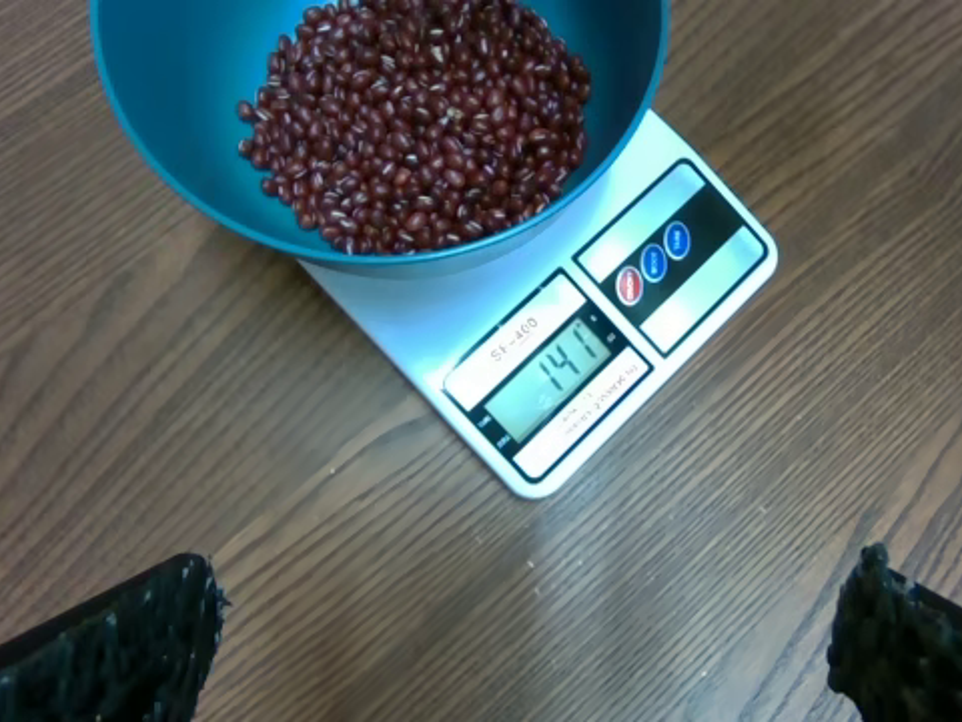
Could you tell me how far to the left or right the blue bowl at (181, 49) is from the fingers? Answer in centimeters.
About 12 cm left.
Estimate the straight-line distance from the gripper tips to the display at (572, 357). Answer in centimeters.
The fingertips are 17 cm from the display at (572, 357).
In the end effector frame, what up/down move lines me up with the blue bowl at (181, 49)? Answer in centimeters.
Looks like 7 cm up.
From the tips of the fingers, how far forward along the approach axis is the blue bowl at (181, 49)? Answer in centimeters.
I'd say 17 cm.
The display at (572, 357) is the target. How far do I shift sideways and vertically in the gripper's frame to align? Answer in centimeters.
In the gripper's frame, pointing the fingers straight at the display at (572, 357) calls for a shift of 1 cm right and 4 cm down.
